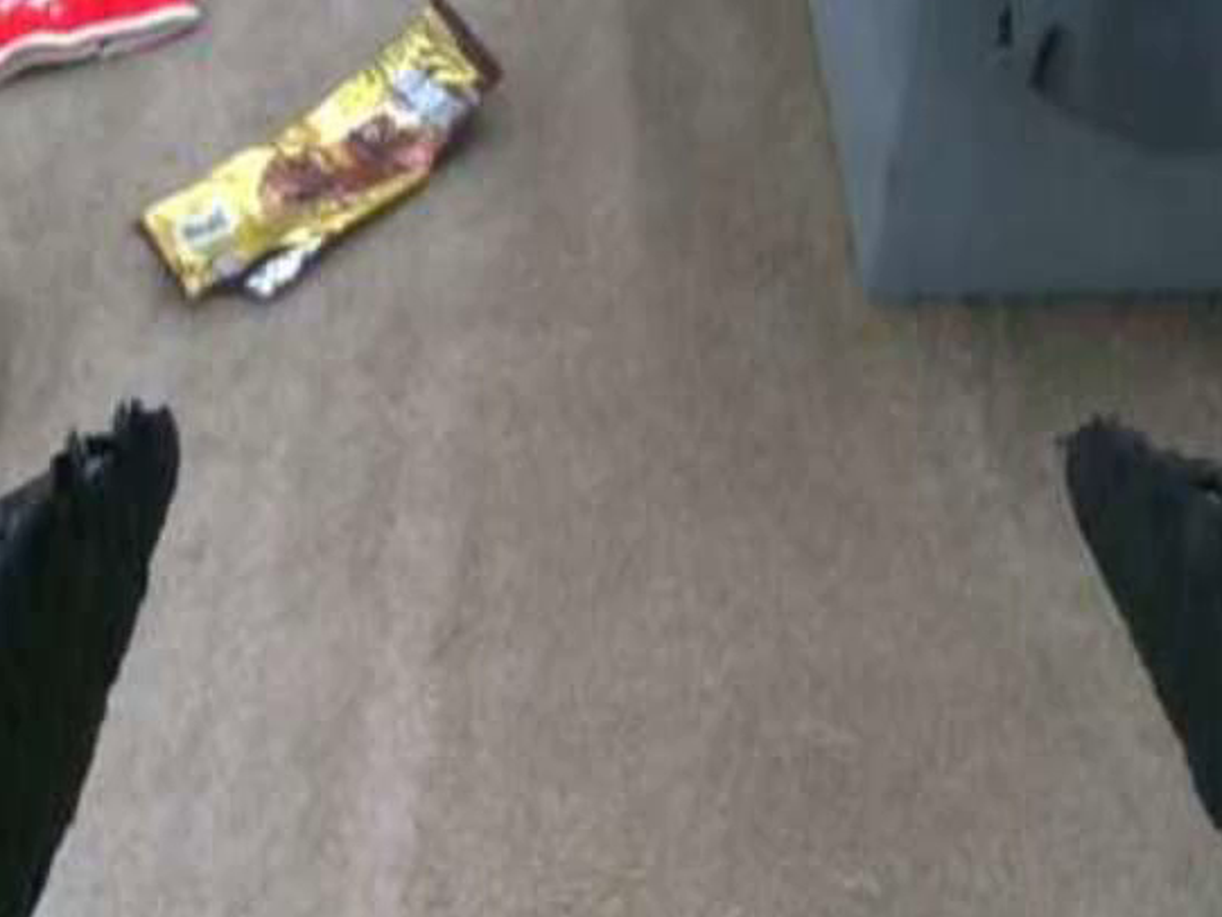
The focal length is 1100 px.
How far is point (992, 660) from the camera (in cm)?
44.9
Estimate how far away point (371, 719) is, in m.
0.456
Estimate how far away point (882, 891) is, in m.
0.406
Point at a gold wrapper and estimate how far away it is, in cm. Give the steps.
Pixel: (269, 208)
Opposite edges: (176, 277), (485, 49)
Span in pixels = sqrt((485 - 176)^2 + (277 - 49)^2) = 384 px
Physical span ≈ 19.7 cm
Depth = focal length * physical span / span in pixels = 1100 * 19.7 / 384 = 56.4 cm
